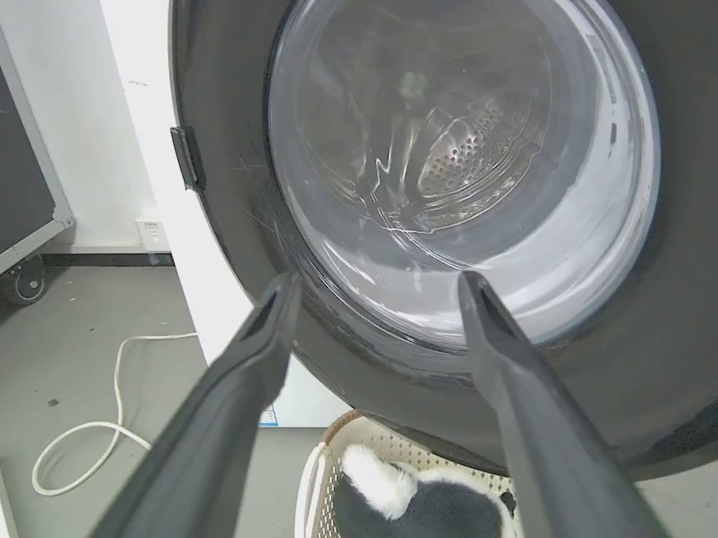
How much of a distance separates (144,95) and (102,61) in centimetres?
67.6

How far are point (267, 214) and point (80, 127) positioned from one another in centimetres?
83.4

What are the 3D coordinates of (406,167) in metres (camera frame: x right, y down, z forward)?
(0.052, -0.112, 0.441)

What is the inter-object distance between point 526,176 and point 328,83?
0.23 meters

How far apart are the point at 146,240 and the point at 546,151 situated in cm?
103.5

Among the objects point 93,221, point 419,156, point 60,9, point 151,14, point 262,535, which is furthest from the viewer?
point 93,221

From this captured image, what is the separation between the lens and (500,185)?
0.44 m

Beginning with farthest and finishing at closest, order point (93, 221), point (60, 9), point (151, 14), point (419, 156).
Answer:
point (93, 221) > point (60, 9) > point (419, 156) > point (151, 14)

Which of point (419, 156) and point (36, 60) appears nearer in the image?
point (419, 156)

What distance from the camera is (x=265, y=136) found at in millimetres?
401

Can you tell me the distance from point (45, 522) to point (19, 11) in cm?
98.7

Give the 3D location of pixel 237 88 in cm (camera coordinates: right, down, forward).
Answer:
(-11.2, -16.6, 37.1)

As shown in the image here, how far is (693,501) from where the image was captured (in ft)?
1.67

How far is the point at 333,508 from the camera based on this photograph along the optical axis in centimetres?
47.8

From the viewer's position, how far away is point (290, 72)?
38.3cm

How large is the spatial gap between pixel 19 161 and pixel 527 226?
111.0 cm

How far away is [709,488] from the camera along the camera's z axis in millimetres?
521

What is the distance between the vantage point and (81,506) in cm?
58.2

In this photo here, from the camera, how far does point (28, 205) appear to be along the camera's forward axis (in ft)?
3.20

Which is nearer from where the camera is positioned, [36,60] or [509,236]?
[509,236]

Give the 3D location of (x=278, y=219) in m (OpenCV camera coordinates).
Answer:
(-0.085, -0.051, 0.428)

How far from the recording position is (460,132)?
415 millimetres

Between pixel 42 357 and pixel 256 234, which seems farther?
pixel 42 357
